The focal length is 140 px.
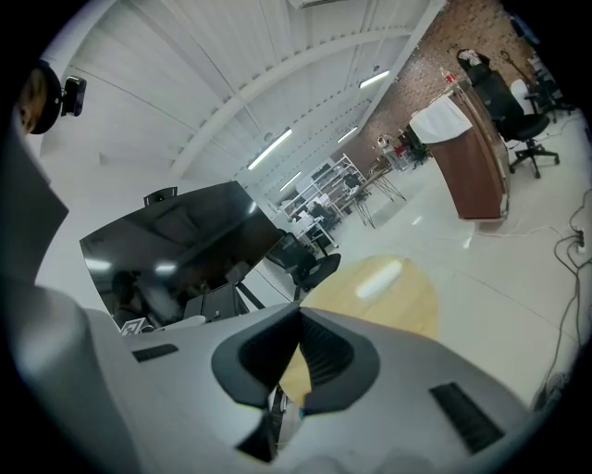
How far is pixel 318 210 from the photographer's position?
3855mm

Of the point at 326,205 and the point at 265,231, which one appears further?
the point at 326,205

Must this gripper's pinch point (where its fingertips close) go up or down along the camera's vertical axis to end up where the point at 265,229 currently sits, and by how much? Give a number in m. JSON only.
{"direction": "up", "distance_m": 0.100}

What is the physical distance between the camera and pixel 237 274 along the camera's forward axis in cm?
77.2

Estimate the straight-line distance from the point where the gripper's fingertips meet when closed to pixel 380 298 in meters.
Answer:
0.36

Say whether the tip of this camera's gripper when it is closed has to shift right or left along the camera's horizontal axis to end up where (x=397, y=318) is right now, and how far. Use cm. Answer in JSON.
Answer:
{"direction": "right", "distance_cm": 23.5}

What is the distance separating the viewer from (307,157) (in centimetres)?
399.7

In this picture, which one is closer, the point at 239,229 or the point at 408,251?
the point at 239,229

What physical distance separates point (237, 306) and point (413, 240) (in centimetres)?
176.1

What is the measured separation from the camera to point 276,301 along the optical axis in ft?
5.49

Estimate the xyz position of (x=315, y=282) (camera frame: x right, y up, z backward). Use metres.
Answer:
(0.173, -0.462, -1.294)

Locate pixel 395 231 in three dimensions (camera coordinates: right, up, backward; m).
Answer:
(1.342, 0.041, -1.690)

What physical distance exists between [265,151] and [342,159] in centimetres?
261.3

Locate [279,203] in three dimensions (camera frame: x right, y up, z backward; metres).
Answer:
(-0.583, 1.022, -4.396)

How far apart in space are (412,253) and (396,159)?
3.93 meters

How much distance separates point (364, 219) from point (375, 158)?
249.8cm

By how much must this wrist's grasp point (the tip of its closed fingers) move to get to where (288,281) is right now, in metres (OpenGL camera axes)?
(-0.157, -0.738, -2.161)

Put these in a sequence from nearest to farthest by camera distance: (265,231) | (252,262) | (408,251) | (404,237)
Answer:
(252,262) < (265,231) < (408,251) < (404,237)

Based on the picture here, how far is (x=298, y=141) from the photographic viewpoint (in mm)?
3489

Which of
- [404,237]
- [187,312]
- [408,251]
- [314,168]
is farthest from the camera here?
[314,168]

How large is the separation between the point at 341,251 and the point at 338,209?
1.93 metres

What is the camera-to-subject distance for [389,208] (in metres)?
2.33

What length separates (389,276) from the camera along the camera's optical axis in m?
0.37

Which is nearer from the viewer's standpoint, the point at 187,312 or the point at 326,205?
the point at 187,312

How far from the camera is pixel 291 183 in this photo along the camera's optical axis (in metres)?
4.26

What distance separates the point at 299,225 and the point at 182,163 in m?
2.33

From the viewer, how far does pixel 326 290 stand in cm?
59.5
